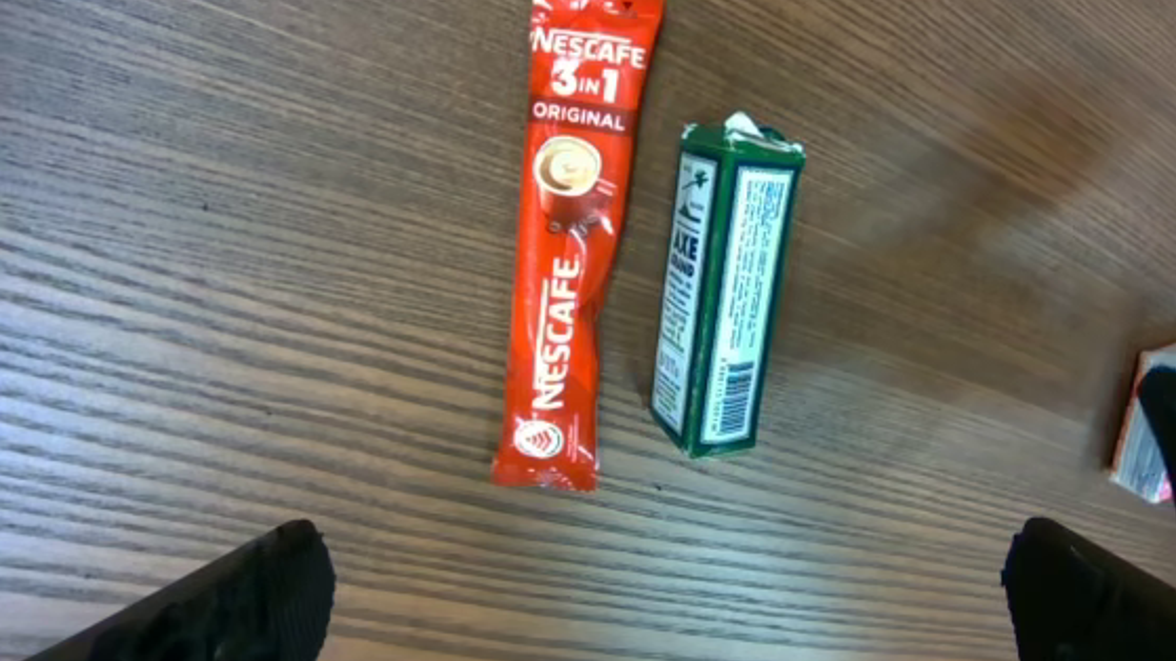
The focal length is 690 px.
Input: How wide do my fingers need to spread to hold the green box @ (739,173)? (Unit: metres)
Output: about 0.035 m
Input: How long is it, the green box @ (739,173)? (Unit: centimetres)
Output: about 10.0 cm
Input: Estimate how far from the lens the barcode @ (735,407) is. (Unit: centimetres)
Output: about 21.0 cm
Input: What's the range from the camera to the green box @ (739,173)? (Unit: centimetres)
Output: about 18.3 cm
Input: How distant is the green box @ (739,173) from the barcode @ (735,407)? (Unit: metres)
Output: about 0.071 m
